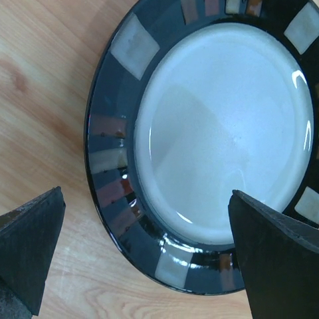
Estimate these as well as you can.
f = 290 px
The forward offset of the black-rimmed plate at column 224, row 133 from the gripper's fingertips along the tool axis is 6.8 cm.
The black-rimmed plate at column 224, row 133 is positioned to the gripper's right.
